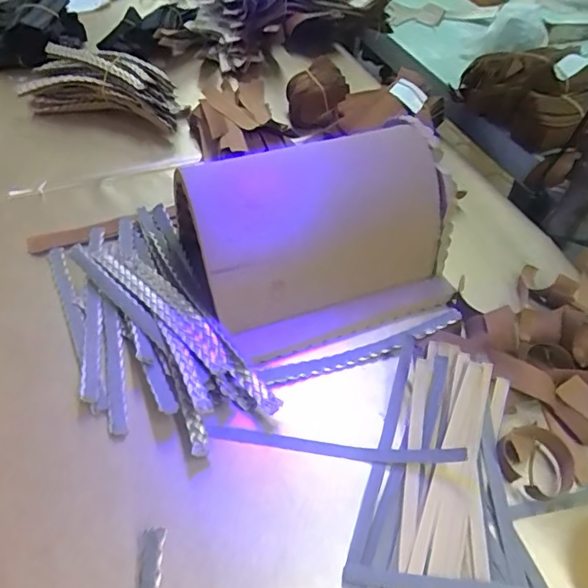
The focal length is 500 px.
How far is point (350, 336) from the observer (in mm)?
395

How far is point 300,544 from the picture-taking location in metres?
0.299

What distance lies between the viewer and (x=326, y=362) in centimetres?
37.9

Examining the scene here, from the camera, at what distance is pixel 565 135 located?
0.464 metres

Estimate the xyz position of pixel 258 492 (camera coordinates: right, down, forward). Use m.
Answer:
(-0.022, 0.126, 0.318)

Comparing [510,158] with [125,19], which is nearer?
[510,158]

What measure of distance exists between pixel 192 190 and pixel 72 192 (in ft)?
0.746

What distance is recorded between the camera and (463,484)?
0.316 m

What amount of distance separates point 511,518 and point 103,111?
1.863 feet

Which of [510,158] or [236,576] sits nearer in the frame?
[236,576]

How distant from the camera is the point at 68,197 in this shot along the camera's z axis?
0.499 m

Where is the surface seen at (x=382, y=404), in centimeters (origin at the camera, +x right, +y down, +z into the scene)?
(6.3, 7.9, 36.1)

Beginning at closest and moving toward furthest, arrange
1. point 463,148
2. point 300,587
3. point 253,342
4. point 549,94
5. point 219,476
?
point 300,587 < point 219,476 < point 253,342 < point 549,94 < point 463,148

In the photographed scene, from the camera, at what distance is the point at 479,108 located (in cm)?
53.7

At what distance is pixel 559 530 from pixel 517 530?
0.028 m

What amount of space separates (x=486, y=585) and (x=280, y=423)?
0.500ft

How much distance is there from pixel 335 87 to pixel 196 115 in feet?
0.517

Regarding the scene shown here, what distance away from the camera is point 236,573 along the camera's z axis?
0.944 feet

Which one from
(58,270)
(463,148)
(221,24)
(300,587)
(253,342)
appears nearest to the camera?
(300,587)

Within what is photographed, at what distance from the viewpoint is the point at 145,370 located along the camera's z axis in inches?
14.01

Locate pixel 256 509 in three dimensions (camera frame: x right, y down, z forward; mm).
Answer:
(-23, 133, 311)

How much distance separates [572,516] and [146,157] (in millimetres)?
506

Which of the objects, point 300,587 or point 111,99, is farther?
point 111,99
